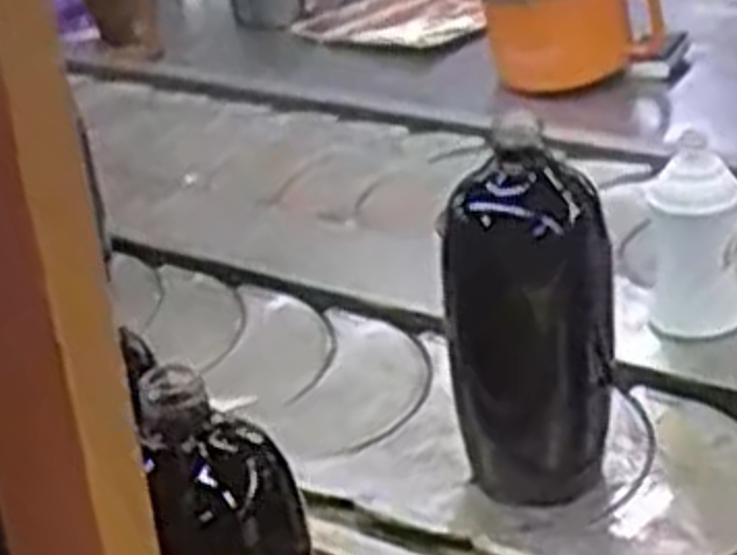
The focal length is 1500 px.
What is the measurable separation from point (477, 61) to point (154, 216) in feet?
1.54

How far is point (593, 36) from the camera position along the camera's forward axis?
143.1 cm

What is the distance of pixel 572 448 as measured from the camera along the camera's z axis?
79.4cm

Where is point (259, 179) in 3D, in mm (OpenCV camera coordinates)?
(-91, -82, 1276)

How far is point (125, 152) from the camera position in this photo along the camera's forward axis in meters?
1.32

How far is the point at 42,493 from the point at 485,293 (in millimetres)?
416

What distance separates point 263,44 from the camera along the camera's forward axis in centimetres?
170.5

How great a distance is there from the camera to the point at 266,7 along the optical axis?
1770 millimetres

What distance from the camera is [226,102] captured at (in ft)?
4.62

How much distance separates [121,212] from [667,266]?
437mm

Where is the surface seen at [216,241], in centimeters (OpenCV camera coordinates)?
(-11.9, -2.8, 119.1)

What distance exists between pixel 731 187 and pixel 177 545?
17.48 inches

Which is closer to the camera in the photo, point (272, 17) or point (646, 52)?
point (646, 52)

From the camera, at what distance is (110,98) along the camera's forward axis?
4.601 ft

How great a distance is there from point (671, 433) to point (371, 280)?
374mm

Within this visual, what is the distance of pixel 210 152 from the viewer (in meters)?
1.33

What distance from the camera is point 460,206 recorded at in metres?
0.75

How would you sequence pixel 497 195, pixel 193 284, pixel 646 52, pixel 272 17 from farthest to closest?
pixel 272 17, pixel 646 52, pixel 193 284, pixel 497 195

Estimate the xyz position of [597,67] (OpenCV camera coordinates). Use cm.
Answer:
(21.9, -20.0, 143.9)

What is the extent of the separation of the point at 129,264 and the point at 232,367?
0.15 meters

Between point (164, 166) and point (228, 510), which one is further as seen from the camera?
point (164, 166)

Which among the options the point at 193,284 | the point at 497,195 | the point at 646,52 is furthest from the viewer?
the point at 646,52

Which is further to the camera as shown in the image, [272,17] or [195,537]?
[272,17]
